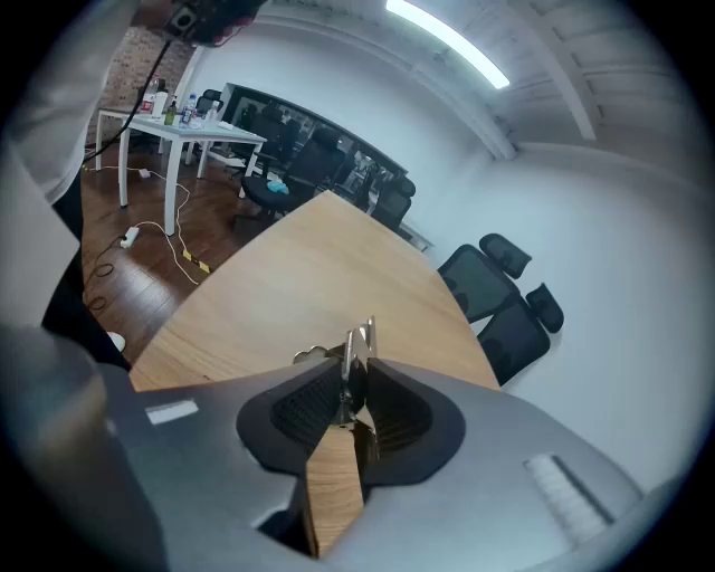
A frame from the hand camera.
Prompt: Depth to the spot at (267, 196), please. A rough figure will do.
Response: Around 90cm.

Prompt: How far away from the viewer does the spot at (372, 254) sit? A rough figure will do.
Response: The depth is 45cm.

Prompt: Check whether the distance from the camera to the spot at (306, 234) is below 20cm. (yes/no)
Response: no

